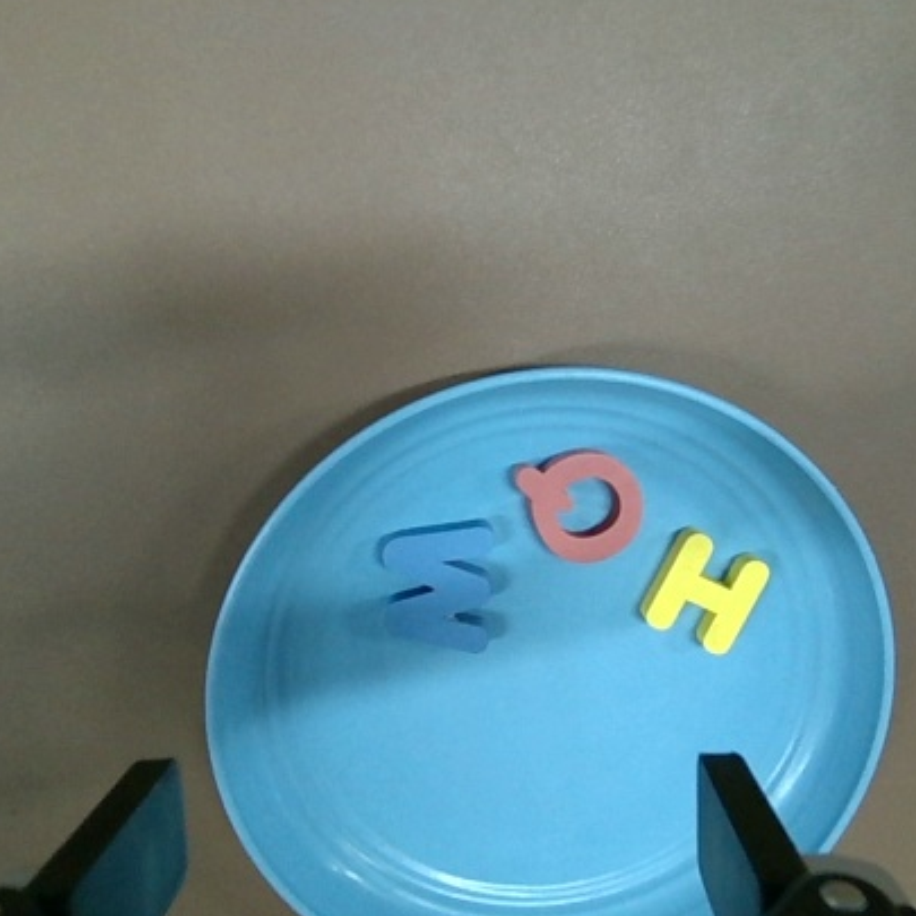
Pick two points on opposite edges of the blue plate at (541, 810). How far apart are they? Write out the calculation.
True size ≈ 19.5 cm
Edge pixels: (206, 678), (894, 678)
Size in the image = 894 - 206 = 688 px
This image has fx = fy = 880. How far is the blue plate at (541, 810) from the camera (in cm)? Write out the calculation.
Depth = focal length * true size / size in the image = 880 * 19.5 / 688 = 24.9 cm
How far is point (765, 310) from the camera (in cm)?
25.4
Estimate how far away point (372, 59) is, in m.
0.23
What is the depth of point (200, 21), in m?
0.23
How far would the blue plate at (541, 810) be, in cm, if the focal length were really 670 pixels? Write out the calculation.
Depth = focal length * true size / size in the image = 670 * 19.5 / 688 = 19.0 cm
